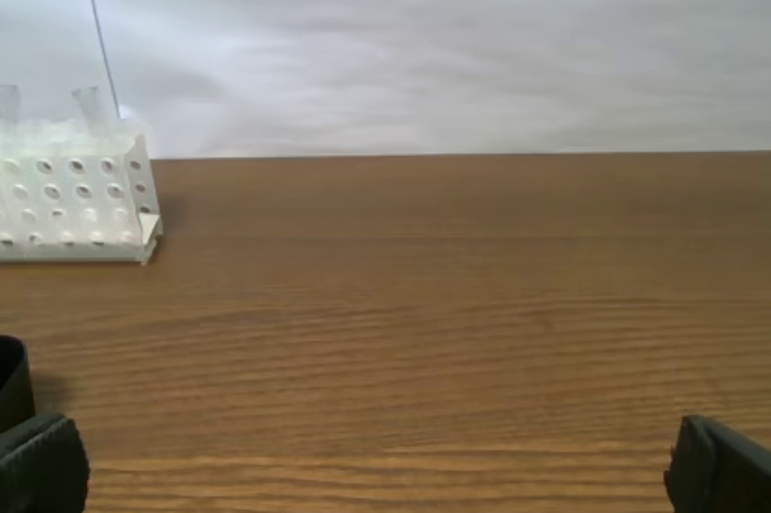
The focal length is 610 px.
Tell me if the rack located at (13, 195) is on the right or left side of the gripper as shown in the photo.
left
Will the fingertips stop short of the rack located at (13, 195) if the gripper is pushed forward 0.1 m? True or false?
true
